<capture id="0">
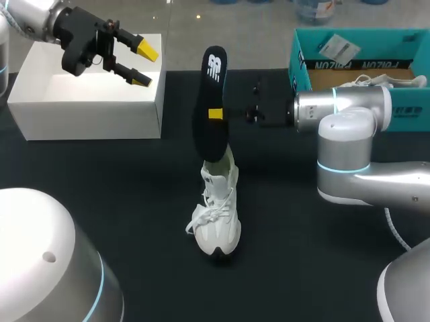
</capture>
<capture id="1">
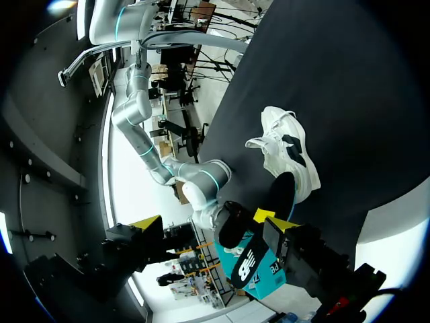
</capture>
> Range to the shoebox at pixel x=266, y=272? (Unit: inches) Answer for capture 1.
16.6
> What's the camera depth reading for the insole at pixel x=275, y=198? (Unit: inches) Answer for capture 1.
10.9
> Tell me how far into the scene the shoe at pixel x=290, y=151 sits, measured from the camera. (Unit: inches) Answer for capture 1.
12.5
